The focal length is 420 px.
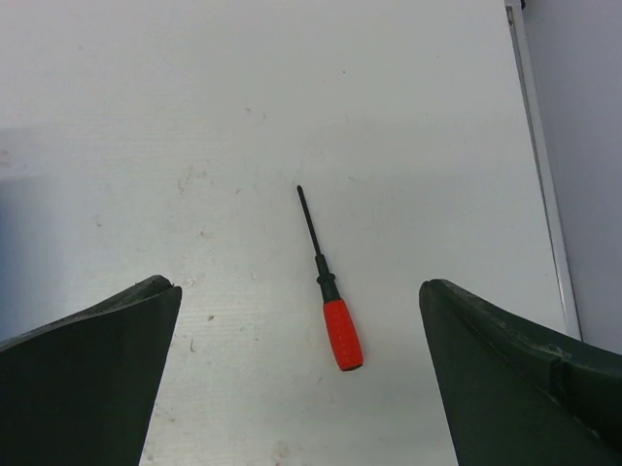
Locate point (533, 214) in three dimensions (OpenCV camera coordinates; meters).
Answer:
(0.208, -0.018, 0.396)

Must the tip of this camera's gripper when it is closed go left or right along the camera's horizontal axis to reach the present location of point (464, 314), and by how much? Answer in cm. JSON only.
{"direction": "right", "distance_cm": 4.5}

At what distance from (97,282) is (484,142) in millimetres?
381

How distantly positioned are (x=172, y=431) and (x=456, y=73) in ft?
1.388

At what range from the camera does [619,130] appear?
346 mm

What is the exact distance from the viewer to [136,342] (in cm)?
11.3

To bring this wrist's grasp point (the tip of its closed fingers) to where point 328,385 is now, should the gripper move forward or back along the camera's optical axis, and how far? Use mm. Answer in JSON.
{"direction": "forward", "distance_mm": 204}

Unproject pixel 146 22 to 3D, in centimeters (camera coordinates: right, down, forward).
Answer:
(-16.7, -21.3, 42.2)

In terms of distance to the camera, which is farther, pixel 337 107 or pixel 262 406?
pixel 337 107

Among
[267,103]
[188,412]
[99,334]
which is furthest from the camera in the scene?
[267,103]

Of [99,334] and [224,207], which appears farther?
[224,207]

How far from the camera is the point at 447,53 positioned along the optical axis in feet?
1.410

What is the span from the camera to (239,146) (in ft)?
1.303

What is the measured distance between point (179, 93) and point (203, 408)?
11.38 inches

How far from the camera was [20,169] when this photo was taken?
382 millimetres

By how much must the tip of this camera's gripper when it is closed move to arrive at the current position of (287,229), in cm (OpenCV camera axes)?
(-1.7, -2.1, 23.2)

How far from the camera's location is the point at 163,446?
0.336 metres

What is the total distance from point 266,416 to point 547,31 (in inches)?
18.06

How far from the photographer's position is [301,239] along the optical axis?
0.380 meters

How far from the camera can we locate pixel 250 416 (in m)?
0.345

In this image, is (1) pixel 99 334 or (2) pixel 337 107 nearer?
(1) pixel 99 334

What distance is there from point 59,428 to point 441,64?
44.4cm

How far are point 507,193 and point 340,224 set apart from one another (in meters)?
0.163

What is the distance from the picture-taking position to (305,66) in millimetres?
419

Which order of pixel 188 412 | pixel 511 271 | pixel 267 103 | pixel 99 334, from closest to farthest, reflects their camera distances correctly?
pixel 99 334 → pixel 188 412 → pixel 511 271 → pixel 267 103

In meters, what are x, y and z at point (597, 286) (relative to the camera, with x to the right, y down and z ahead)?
(0.255, 0.048, 0.376)

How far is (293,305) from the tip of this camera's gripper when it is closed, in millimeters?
223
